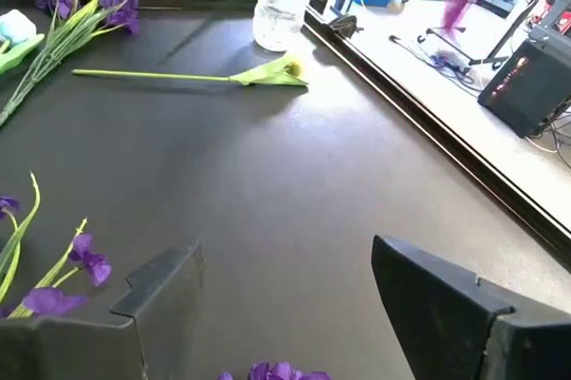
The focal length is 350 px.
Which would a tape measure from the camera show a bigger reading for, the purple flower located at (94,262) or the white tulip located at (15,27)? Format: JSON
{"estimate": "the white tulip"}
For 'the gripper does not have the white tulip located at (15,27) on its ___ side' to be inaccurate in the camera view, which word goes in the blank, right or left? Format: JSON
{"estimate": "left"}
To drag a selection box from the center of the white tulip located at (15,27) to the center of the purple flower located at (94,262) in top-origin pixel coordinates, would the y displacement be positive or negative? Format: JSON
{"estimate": "positive"}
